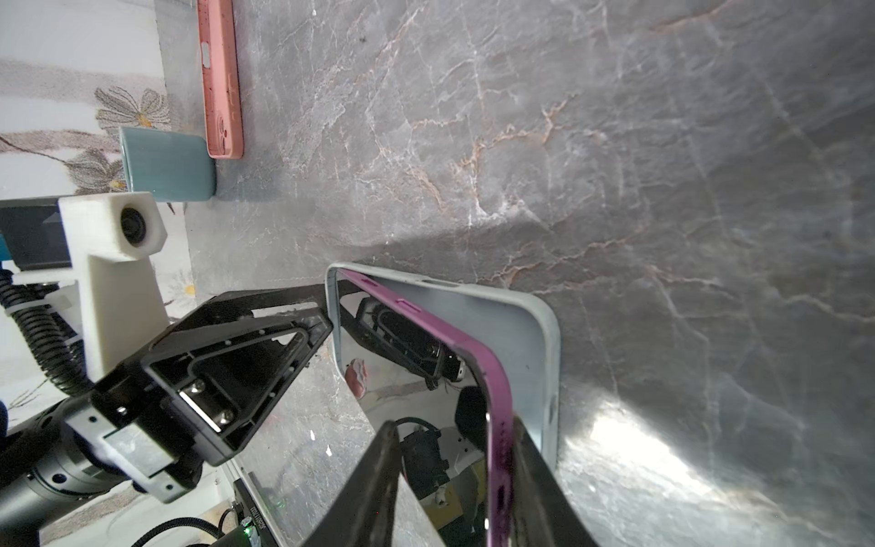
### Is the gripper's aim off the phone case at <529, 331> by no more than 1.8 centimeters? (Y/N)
N

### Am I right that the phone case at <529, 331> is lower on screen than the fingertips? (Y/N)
N

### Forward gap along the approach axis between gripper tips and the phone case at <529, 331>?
0.032 meters

